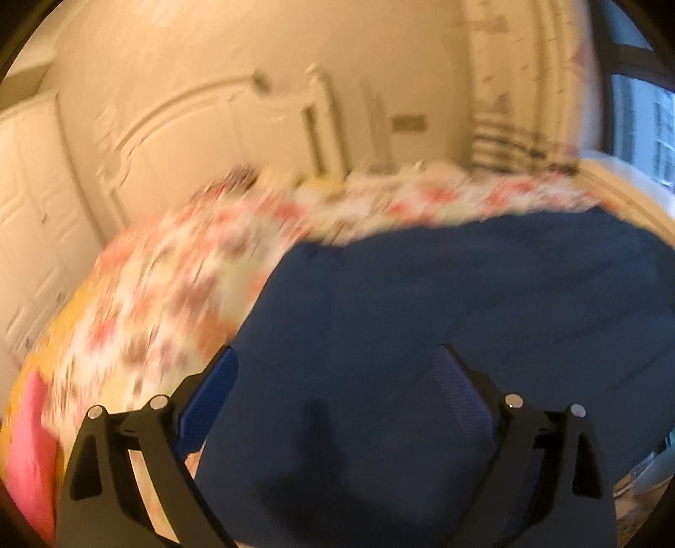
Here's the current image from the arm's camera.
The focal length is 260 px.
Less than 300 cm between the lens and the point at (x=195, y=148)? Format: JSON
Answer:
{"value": true}
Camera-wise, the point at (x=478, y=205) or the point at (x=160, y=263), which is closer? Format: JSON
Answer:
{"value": "point at (x=160, y=263)"}
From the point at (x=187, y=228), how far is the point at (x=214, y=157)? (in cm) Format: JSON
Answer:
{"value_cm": 92.7}
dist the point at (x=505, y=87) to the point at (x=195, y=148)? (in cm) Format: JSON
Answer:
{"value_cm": 142.9}
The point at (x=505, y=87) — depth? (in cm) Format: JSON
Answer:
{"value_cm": 62.5}
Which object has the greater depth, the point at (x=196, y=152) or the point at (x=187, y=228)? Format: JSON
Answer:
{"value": "point at (x=196, y=152)"}
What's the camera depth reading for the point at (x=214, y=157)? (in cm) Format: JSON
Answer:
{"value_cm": 111.6}
